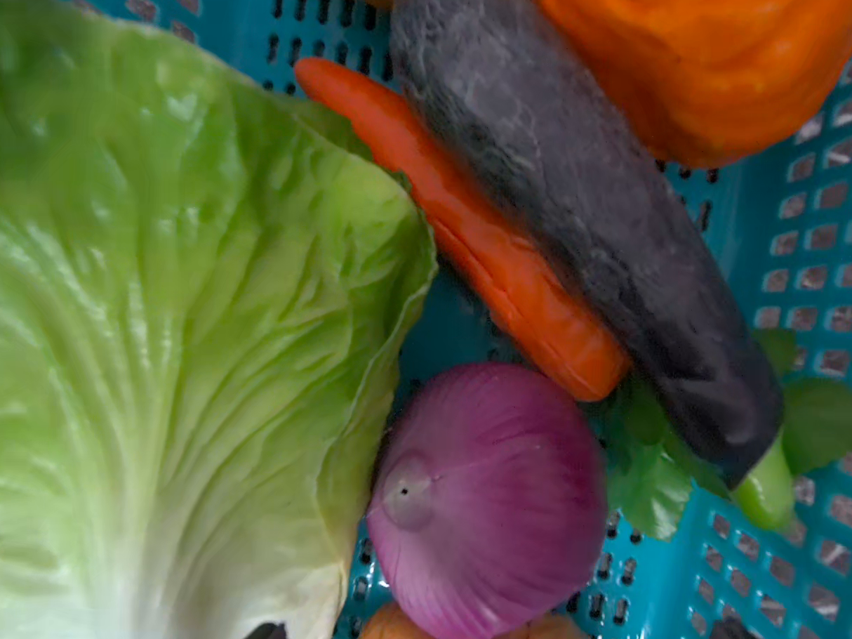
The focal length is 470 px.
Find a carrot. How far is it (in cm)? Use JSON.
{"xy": [561, 335], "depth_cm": 14.1}
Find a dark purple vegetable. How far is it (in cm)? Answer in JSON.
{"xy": [509, 101], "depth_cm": 10.8}
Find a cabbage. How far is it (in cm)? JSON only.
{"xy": [130, 267], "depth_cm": 8.0}
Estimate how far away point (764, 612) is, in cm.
13.7
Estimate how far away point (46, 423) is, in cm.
8.3
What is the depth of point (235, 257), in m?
0.088
